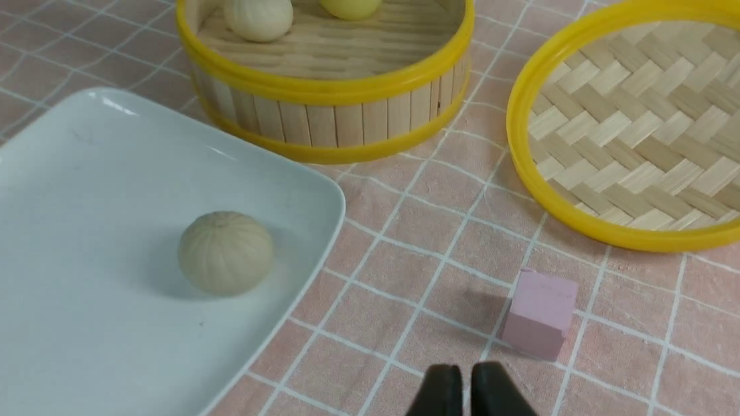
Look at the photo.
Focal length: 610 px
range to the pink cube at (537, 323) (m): 0.336
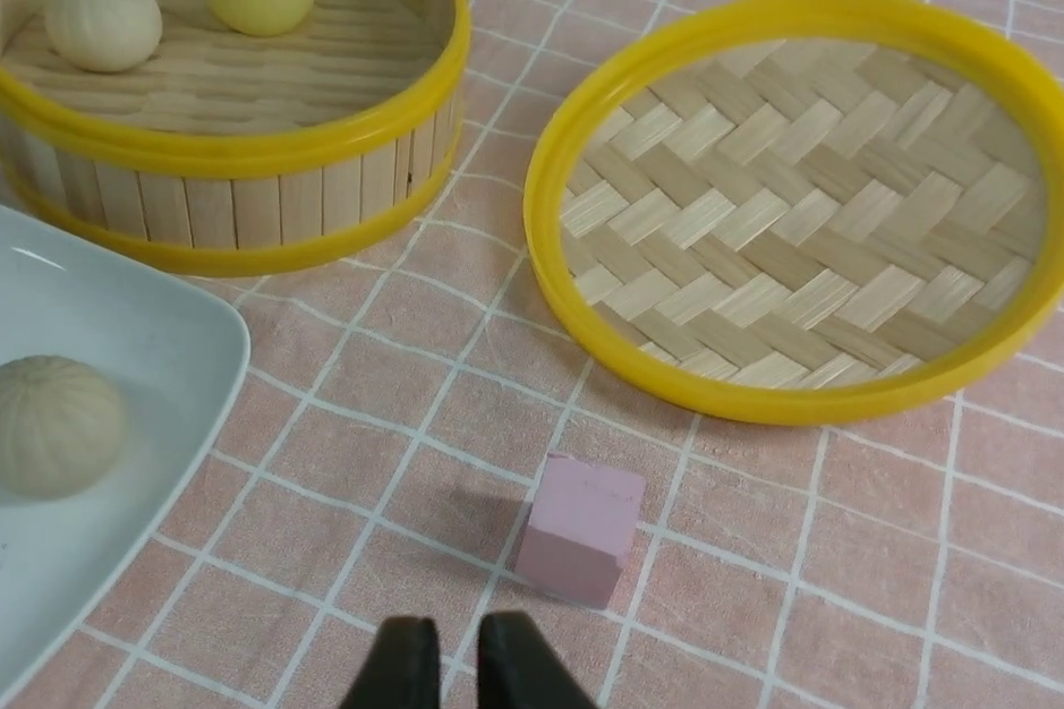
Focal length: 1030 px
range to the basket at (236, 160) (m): 0.406
